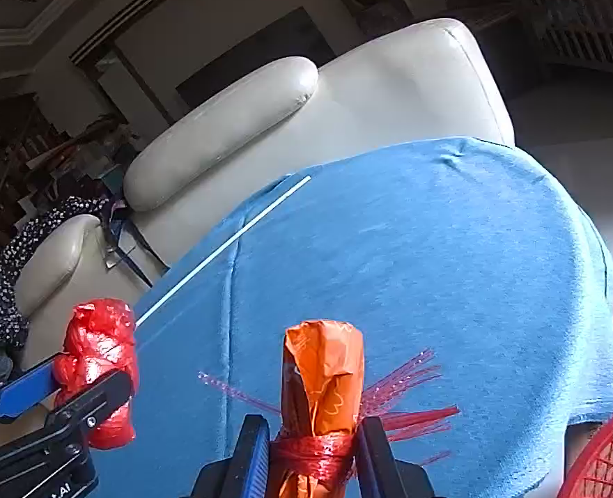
Input: Could you estimate how far point <21, 349> is from the camera?
Output: 111.4 centimeters
Input: Distance of point <598, 422> from the lens?
Output: 28.7 centimeters
Input: Say the depth of point <235, 166>.
Output: 95.7 centimeters
Input: Please report the distance between the lens and point <519, 268>.
Output: 34.8 centimeters
Input: Point <239, 43> or point <531, 444>: which one is farther away from the camera?
Output: point <239, 43>
Input: Camera-to-point <67, 79> range?
Output: 437.3 centimeters
Input: distance point <239, 43> and point <67, 79>
Output: 214.8 centimeters
